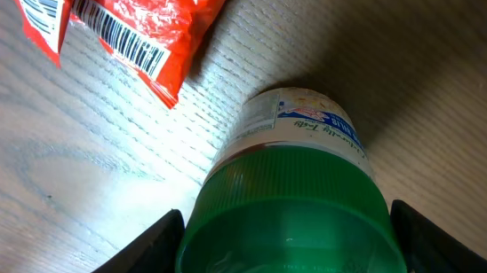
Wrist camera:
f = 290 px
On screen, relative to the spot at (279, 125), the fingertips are lower.
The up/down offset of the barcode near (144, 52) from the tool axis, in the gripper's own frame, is 2.0 inches up.
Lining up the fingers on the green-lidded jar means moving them 0.4 inches right and 1.0 inches up.
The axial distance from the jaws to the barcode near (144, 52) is 1.6 inches.
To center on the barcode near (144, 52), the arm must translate left.
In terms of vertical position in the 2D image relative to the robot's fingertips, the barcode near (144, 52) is further up.
